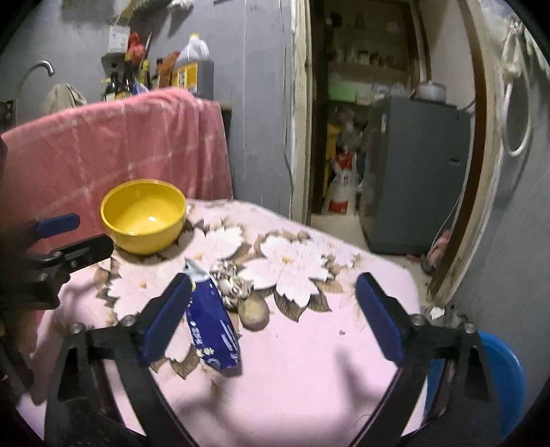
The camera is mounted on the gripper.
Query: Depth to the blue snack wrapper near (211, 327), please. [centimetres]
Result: 17.6 cm.
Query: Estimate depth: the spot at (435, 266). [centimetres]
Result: 84.6 cm.
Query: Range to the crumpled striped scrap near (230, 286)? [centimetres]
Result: 21.1 cm.
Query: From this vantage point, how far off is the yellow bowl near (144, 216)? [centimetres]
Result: 31.7 cm.
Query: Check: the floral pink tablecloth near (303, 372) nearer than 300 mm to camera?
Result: Yes.
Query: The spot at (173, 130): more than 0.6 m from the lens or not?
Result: No.
